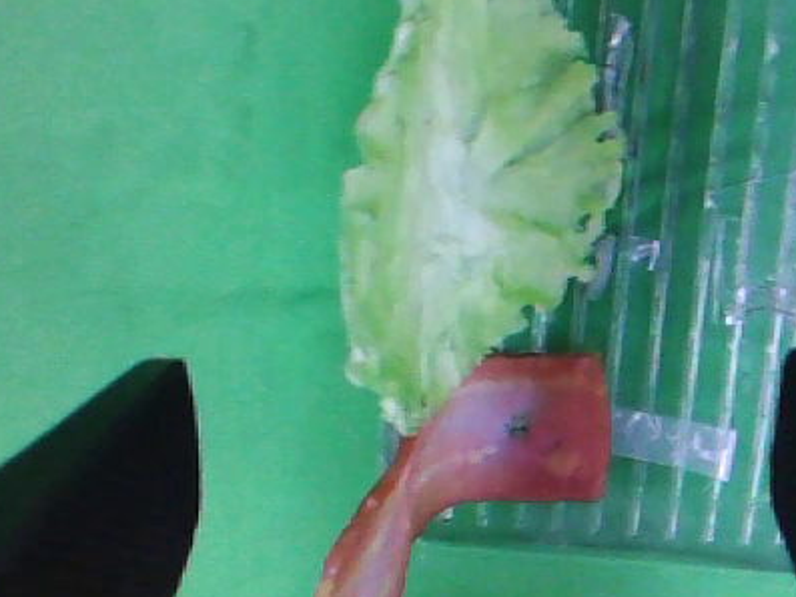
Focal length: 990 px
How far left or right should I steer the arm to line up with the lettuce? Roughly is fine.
2 millimetres right.

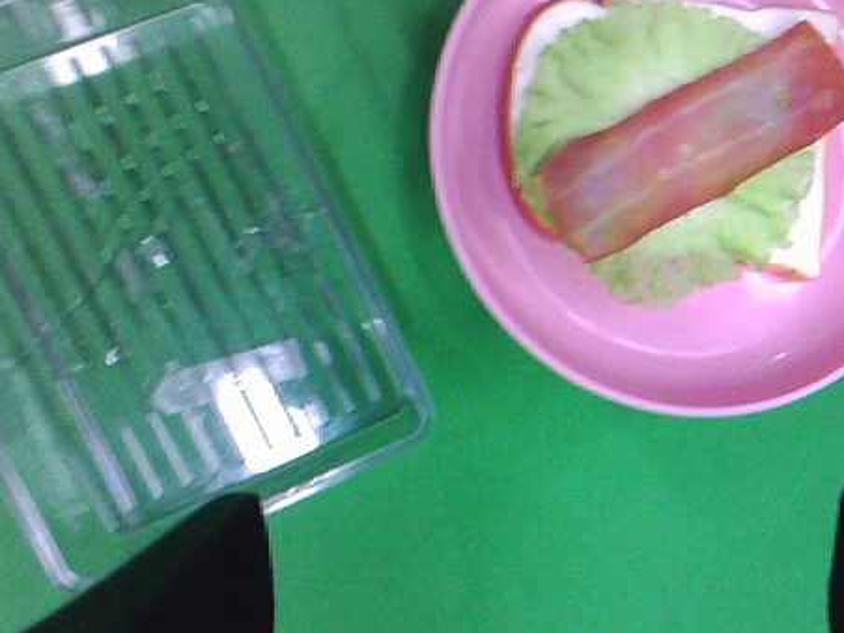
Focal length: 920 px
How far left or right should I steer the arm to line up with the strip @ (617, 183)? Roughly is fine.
29 millimetres right.

